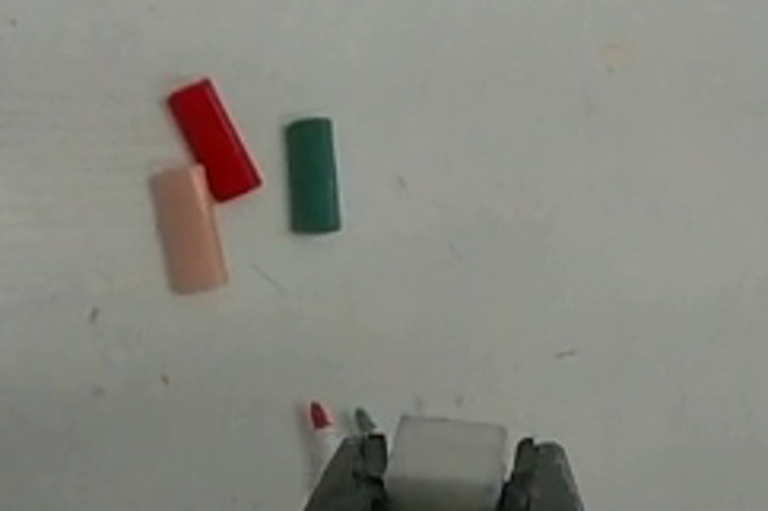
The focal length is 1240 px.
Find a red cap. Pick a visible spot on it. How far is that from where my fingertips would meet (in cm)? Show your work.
Where the fingertips would meet: pixel (478, 458), depth ≈ 14.8 cm
Red cap: pixel (204, 125), depth ≈ 31.2 cm
Ahead = object depth - fingertip depth = 31.2 - 14.8 = 16.4 cm
Right of the fingertips ≈ -7.8 cm
Down from the fingertips ≈ -5.7 cm
Straight-line distance = √(ahead² + right² + down²) = √(16.4² + (-7.8)² + (-5.7)²) = 19.0 cm
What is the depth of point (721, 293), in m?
0.47
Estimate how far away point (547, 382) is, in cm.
39.6
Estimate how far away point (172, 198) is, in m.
0.30
